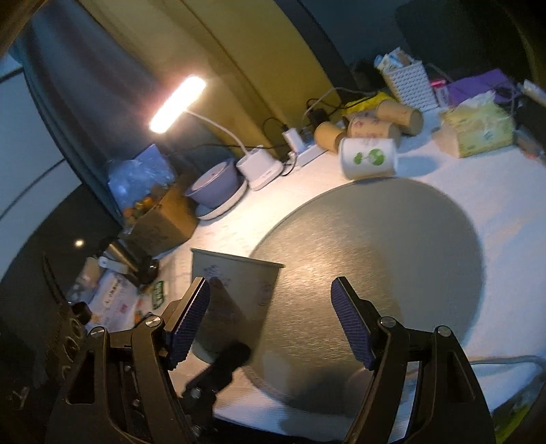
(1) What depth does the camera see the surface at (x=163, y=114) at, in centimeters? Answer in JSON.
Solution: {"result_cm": 35.2}
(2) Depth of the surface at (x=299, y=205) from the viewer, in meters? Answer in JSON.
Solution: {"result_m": 0.372}
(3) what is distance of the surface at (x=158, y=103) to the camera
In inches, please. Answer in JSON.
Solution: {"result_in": 18.1}
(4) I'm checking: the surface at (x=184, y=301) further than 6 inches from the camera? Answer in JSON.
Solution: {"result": false}
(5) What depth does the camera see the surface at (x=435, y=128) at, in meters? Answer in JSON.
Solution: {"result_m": 0.277}
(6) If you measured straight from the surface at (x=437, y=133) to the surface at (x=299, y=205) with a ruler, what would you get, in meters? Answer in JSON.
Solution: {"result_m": 0.304}
